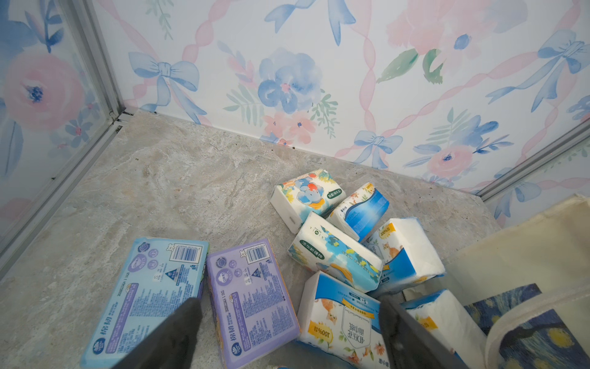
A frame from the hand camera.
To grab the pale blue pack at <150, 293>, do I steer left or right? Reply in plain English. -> To grasp the pale blue pack at <150, 293>, the jaws have to slide left.
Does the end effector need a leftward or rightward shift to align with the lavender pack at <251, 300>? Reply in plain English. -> In the photo, the lavender pack at <251, 300> is found to the left of the gripper.
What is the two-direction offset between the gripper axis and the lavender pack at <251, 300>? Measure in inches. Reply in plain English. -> To line the gripper up with the lavender pack at <251, 300> in its own frame, it should move 2.1 in left and 6.5 in down.
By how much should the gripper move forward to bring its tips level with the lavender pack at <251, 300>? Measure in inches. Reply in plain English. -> Moving straight along its axis, the tool tip reaches the level of the lavender pack at <251, 300> after 4.8 in.
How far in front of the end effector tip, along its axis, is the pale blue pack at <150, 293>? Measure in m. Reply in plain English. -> The remaining forward travel before the fingers are even with the pale blue pack at <150, 293> is 0.106 m.
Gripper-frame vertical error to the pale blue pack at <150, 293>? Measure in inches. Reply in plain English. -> In the tool frame, the vertical correction needed to align with the pale blue pack at <150, 293> is 5.1 in down.
